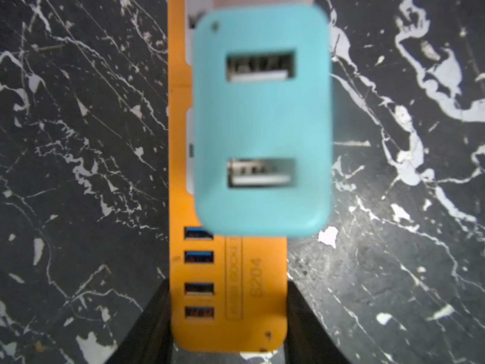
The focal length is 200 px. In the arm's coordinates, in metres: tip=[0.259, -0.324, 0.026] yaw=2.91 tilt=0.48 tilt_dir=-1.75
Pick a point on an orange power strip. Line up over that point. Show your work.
Orange power strip: at (261, 302)
Going straight down, the gripper lands at: (230, 293)
Offset right in the image ~ 0.012 m
Offset up in the image ~ 0.005 m (as if seen from straight overhead; perspective puts the point's pixel below the landing spot)
Image right, in the arm's axes = (cos(yaw), sin(yaw)) = (cos(2.91), sin(2.91)) = (-0.973, 0.230)
Image up, in the arm's axes = (-sin(yaw), cos(yaw)) = (-0.230, -0.973)
Move = offset right * image right + offset up * image up = 0.012 * (-0.973, 0.230) + 0.005 * (-0.230, -0.973) = (-0.013, -0.002) m
New position = tip + move = (0.259, -0.324) + (-0.013, -0.002) = (0.246, -0.326) m
Length of the move = sqrt((-0.013)**2 + (-0.002)**2) = 0.013 m
Lined up before the move (within 0.02 m)? 0.013 < 0.02, so yes
